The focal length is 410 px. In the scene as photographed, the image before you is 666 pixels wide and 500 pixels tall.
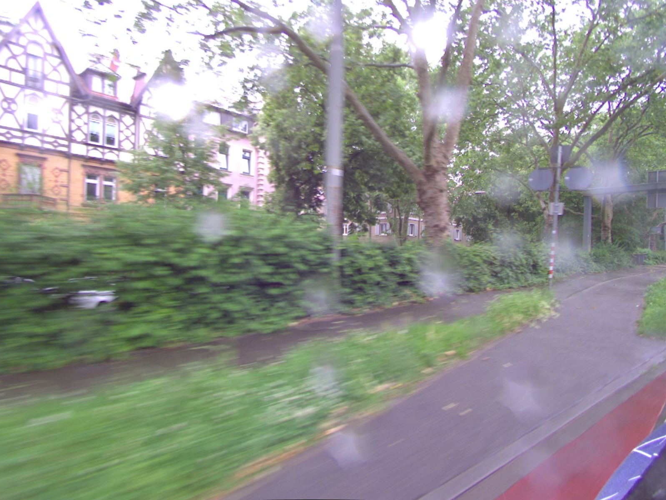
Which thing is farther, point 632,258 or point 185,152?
point 632,258

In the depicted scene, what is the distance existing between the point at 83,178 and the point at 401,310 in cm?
2580

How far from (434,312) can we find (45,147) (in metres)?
26.3

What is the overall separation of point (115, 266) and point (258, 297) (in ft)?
8.09

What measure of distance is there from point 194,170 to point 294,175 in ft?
22.6

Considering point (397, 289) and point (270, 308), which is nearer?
point (270, 308)

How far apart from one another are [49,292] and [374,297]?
19.8 feet

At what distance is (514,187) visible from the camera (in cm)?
4518

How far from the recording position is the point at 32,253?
176 inches

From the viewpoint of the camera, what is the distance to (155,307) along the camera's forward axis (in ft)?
18.3

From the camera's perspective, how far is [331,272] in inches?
318

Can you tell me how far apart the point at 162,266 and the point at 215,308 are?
1.00 m

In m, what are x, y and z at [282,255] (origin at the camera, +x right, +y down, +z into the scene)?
(-0.89, 0.10, 7.16)

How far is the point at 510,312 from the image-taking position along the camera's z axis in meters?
8.06

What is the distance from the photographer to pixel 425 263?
35.1ft

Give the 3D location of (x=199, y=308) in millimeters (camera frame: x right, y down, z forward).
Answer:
(-1970, 832, 6018)

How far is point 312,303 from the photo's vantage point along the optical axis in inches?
299

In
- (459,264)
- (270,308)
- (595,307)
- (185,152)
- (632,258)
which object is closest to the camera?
(270,308)

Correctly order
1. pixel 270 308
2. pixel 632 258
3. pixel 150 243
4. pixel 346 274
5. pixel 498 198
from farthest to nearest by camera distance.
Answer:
pixel 498 198, pixel 632 258, pixel 346 274, pixel 270 308, pixel 150 243

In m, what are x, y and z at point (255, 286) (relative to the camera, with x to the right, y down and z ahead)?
(-1.47, 0.66, 7.76)

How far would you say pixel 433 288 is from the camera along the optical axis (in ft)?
34.4

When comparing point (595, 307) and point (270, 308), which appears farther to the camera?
point (595, 307)

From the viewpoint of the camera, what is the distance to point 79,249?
475 centimetres
